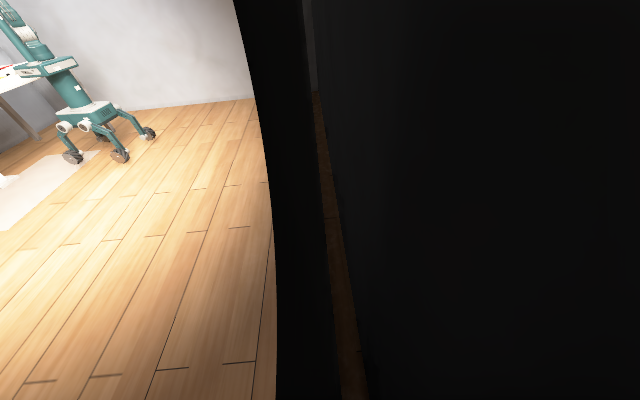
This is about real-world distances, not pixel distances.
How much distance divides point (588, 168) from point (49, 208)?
2.821m

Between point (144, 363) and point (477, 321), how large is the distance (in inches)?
53.19

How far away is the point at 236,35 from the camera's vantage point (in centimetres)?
278.9

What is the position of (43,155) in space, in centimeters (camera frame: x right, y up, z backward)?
(-294.9, 47.5, -252.0)

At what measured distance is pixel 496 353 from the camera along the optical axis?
0.472 feet

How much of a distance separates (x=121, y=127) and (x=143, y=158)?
106.1 cm

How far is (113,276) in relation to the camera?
4.391 ft

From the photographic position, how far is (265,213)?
5.269 feet

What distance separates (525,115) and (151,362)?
4.644 feet

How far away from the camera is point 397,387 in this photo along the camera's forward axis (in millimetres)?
409

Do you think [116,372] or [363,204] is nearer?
[363,204]

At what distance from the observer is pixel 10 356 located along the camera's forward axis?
3.517 ft

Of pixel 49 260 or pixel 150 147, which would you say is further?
pixel 150 147

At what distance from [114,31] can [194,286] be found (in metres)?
3.251

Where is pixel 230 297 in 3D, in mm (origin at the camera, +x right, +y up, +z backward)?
(-451, -491, -1190)

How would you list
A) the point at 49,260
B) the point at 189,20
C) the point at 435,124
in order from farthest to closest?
the point at 189,20
the point at 49,260
the point at 435,124

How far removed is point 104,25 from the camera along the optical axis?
2.654 metres

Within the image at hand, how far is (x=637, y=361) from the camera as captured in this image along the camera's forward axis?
0.250ft

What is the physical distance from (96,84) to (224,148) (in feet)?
7.582

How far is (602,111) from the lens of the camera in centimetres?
7.9

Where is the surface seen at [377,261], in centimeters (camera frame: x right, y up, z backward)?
(11.4, -12.2, -46.9)

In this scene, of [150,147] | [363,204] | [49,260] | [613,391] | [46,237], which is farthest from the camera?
[150,147]

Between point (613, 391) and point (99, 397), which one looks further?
point (99, 397)
